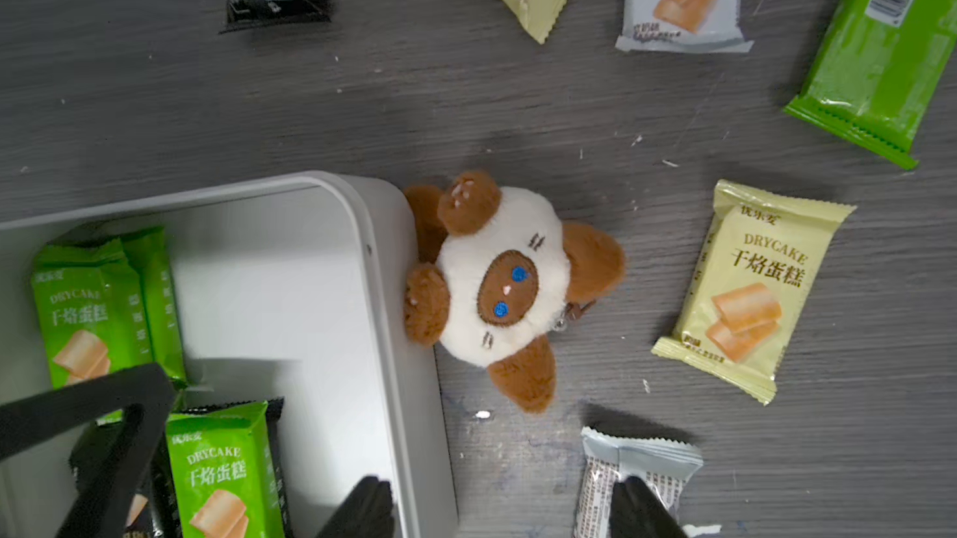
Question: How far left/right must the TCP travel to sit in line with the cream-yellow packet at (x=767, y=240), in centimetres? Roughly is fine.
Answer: right by 11cm

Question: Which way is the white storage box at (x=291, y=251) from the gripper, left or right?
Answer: left

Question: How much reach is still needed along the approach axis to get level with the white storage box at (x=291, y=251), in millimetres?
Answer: around 133mm

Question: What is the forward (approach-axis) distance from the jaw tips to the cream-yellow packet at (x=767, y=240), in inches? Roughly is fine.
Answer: around 4in

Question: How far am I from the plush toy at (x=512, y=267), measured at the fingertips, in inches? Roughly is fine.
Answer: around 4in

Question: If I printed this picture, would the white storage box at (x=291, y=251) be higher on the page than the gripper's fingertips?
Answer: yes

